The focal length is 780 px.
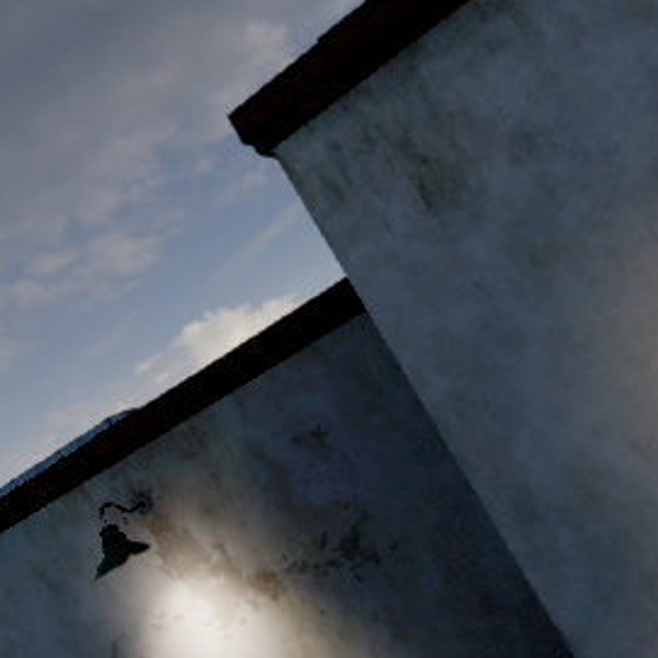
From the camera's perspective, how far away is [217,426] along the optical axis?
5.99 meters

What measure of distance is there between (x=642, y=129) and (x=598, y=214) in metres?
0.38

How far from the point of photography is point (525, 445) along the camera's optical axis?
3.59 metres

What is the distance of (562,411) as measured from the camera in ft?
11.5

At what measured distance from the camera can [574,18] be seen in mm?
3285

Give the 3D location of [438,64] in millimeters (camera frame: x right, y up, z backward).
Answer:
(482, 1211, -3498)

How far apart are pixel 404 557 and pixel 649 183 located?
3245 millimetres

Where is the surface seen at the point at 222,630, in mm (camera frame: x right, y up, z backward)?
(-860, -2294, -6189)

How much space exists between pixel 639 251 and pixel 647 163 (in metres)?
0.36

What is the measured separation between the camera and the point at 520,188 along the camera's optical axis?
136 inches

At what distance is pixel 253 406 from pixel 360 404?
837mm

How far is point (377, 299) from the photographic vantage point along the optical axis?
374 centimetres

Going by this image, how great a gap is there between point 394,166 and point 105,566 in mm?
3726

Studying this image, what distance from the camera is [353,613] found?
577 centimetres

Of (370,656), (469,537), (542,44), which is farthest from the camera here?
(370,656)

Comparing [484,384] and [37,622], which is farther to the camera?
[37,622]

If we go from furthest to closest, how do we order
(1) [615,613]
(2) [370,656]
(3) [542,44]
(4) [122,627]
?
(4) [122,627]
(2) [370,656]
(1) [615,613]
(3) [542,44]

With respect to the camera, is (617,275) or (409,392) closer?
(617,275)

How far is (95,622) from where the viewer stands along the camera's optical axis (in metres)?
6.64

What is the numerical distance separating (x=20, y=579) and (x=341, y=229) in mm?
5008

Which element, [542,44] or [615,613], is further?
[615,613]

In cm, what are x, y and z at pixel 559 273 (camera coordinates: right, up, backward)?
(97, 26, -344)

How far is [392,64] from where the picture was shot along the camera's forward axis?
141 inches
